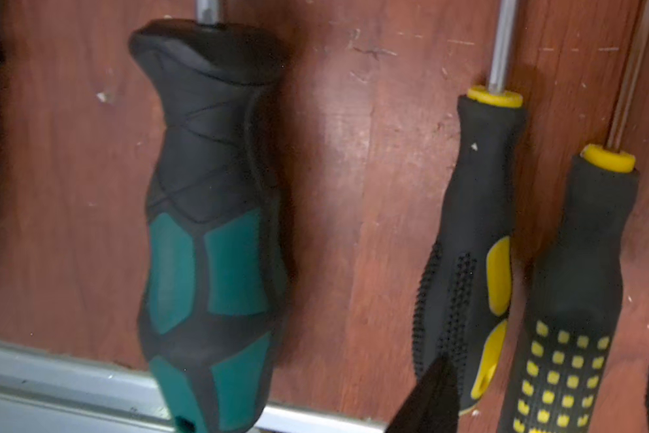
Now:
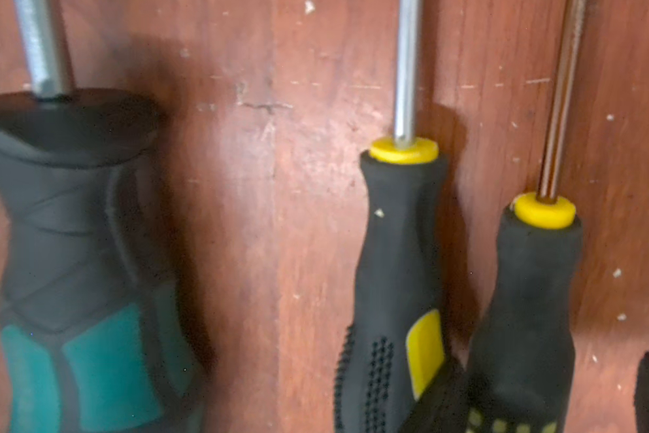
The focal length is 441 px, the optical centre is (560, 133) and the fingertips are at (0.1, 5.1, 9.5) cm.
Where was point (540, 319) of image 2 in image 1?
[603, 249]
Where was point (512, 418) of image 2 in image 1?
[574, 331]
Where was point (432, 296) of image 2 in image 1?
[509, 224]
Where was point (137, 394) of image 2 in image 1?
[252, 288]
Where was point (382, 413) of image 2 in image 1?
[463, 317]
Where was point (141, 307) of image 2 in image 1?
[262, 212]
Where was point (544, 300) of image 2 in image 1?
[607, 234]
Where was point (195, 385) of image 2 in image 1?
[287, 292]
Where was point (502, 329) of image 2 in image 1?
[570, 255]
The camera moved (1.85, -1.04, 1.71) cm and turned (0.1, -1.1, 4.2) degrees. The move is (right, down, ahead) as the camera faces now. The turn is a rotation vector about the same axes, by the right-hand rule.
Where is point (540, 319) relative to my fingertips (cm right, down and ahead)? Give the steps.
In image 1: (603, 249)
Lens distortion: small
With the camera's turn undone = (603, 249) rotated by (-0.1, 1.1, -4.2) degrees = (620, 246)
Shift in x = 620 - 540 = 80 px
Pixels from centre = 620 - 560 = 60 px
Depth = (focal length * move right - pixels from centre * move ahead) / shift = (441 * 1.85 - 60 * 1.71) / 80 = (815.85 - 102.6) / 80 = 713.25 / 80 = 8.9 cm
Right of the camera ≈ -0.4 cm
Down from the camera ≈ 3.5 cm
From the fingertips = (right, down, depth) - fingertips = (-0.4, 3.5, 8.9) - (0.1, 5.1, 9.5) = (-0.5, -1.6, -0.6) cm
Would closing now pinch that exact spot? maybe
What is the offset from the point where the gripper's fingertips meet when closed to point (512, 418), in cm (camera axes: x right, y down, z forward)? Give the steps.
In image 1: (574, 331)
Lens distortion: small
With the camera's turn undone = (574, 331) rotated by (-0.1, 1.1, -4.2) degrees = (597, 330)
Shift in y = 330 - 418 = -88 px
Pixels from centre = 330 - 133 = 197 px
Depth = (focal length * move down - pixels from centre * move ahead) / shift = (441 * (-1.04) - 197 * 1.71) / (-88) = (-458.64 - 336.87) / (-88) = -795.51 / (-88) = 9.0 cm
Right of the camera ≈ -1.0 cm
Down from the camera ≈ 5.5 cm
From the fingertips = (right, down, depth) - fingertips = (-1.0, 5.5, 9.0) - (0.1, 5.1, 9.5) = (-1.1, 0.4, -0.5) cm
Would closing now pinch that exact spot? yes
